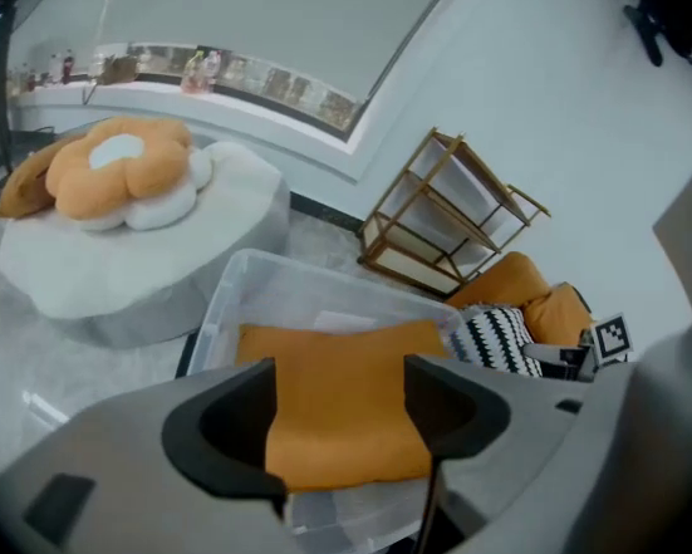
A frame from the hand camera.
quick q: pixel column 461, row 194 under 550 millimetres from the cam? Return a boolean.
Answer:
False
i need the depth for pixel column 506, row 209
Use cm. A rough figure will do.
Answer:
89 centimetres
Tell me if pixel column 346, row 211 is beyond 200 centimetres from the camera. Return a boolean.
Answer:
False
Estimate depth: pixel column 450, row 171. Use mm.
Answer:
854 millimetres
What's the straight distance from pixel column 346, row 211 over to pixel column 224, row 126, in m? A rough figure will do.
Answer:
0.73 metres
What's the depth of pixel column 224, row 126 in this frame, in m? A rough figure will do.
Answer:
0.59 metres
